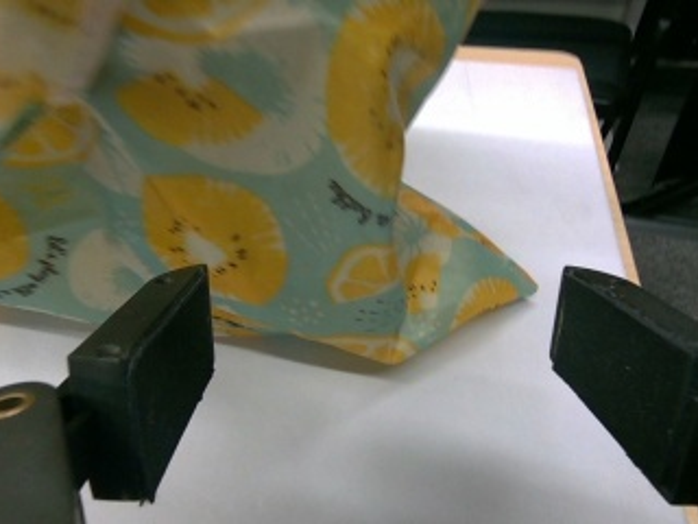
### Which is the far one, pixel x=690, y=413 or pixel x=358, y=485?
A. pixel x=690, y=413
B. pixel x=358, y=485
B.

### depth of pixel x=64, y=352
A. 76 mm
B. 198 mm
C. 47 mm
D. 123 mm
B.

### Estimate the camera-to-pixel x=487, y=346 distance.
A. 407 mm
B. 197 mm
B.

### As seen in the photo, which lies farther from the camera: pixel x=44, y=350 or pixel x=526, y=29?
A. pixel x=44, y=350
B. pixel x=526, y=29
B.

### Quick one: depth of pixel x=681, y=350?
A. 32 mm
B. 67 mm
B.

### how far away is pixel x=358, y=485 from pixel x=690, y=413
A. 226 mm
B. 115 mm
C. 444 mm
B.

